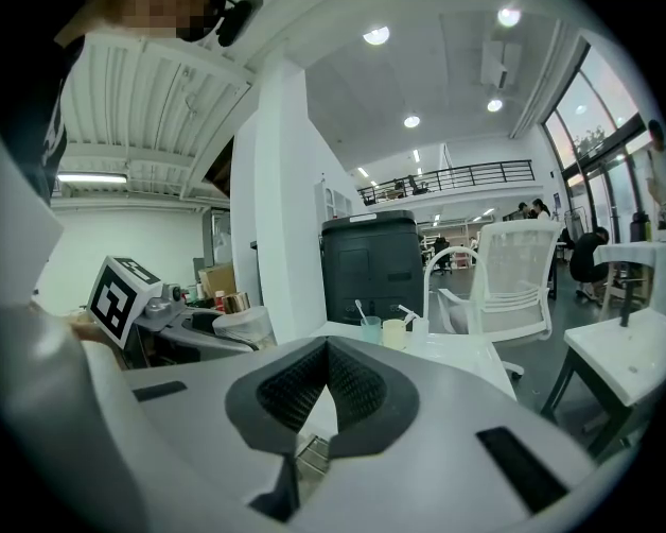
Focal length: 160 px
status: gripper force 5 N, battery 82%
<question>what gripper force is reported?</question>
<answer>5 N</answer>
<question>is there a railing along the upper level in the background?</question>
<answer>Yes, a dark one.</answer>
<question>Checking: how far is the spot at (241, 324) from my camera right now, in feet?</question>
<answer>0.5</answer>
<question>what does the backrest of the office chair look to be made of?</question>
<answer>Mesh fabric in a plastic frame</answer>
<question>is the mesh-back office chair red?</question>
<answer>No, it's white.</answer>
